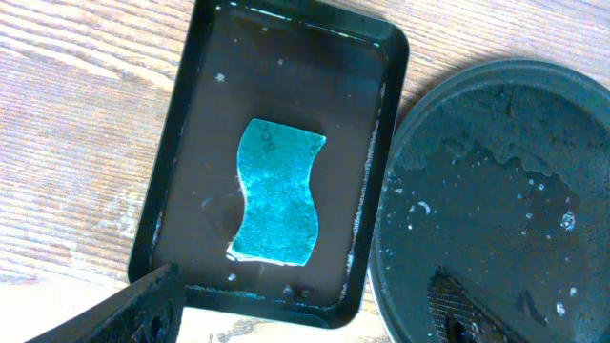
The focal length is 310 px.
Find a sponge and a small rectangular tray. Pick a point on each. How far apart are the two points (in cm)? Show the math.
Sponge: pixel (276, 191), depth ~ 26.7 cm
Small rectangular tray: pixel (170, 143), depth ~ 25.8 cm
Difference in the image plane ~ 9.8 cm
Depth difference = 26.7 - 25.8 = 0.9 cm
Distance = sqrt(difference in the image plane**2 + depth difference**2) = sqrt(9.8**2 + 0.9**2) = 9.8 cm
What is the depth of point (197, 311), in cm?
27.5
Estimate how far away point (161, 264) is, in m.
0.265
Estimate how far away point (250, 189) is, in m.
0.264
